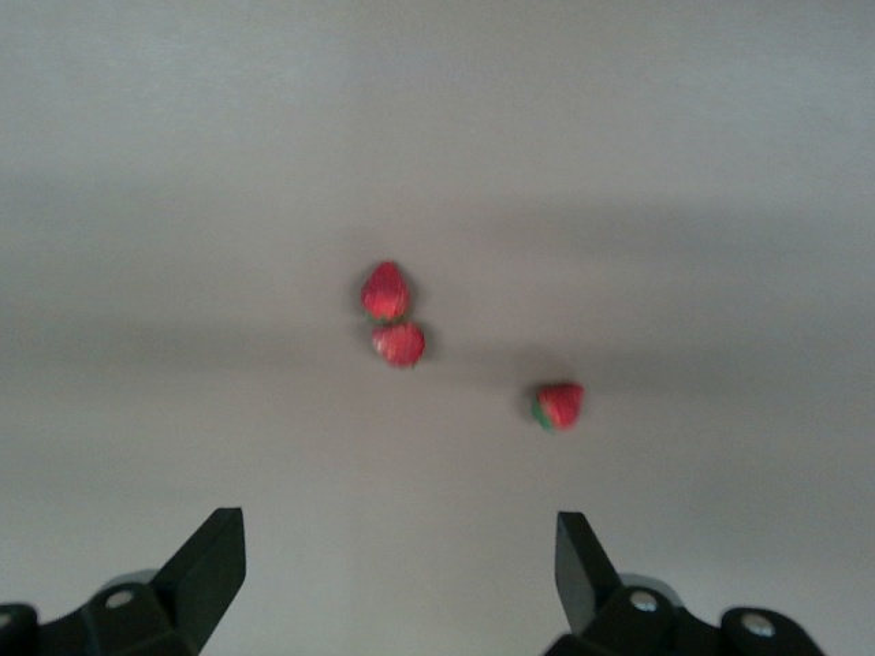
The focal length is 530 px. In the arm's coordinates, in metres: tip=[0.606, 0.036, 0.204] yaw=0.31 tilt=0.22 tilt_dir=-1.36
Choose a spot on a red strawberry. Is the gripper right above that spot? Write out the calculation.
Red strawberry: pixel (399, 342)
Where the gripper would land: (428, 314)
Offset right in the image ≈ -0.018 m
Offset up in the image ≈ -0.011 m
Image right, in the arm's axes = (cos(yaw), sin(yaw)) = (cos(0.31), sin(0.31)) = (0.952, 0.305)
Image up, in the arm's axes = (-sin(yaw), cos(yaw)) = (-0.305, 0.952)
Move = offset right × image right + offset up × image up = -0.018 × (0.952, 0.305) + (-0.011) × (-0.305, 0.952) = (-0.014, -0.016) m
Goal = tip + move = (0.606, 0.036) + (-0.014, -0.016) = (0.592, 0.020) m
Distance to move = √((-0.014)² + (-0.016)²) = 0.021 m
Lined up (within 0.02 m)? 0.021 ≥ 0.02, so no
